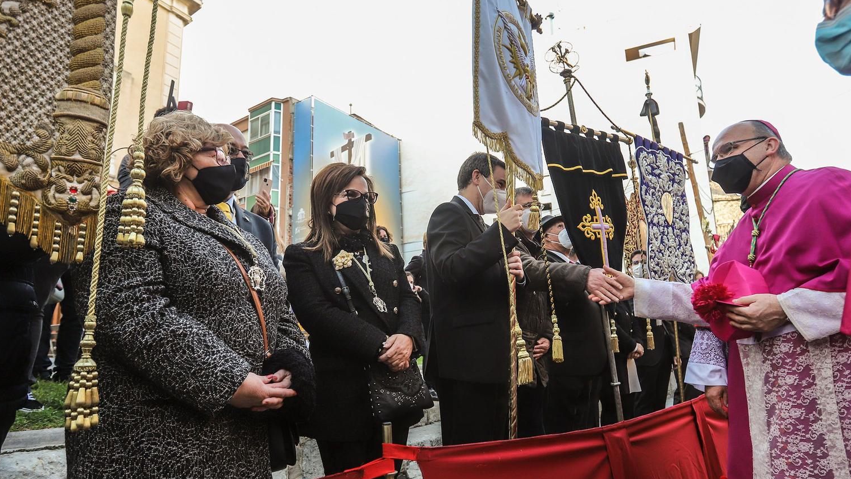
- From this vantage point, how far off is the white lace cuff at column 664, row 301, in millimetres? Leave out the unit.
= 1979
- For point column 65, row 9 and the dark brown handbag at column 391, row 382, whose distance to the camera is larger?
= dark brown handbag at column 391, row 382
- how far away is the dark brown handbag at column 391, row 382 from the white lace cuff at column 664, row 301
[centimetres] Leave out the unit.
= 86.2
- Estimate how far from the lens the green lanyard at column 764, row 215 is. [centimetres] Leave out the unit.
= 195.6
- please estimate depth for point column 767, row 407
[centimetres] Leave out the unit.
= 178.3
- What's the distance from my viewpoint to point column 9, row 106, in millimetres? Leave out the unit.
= 1161
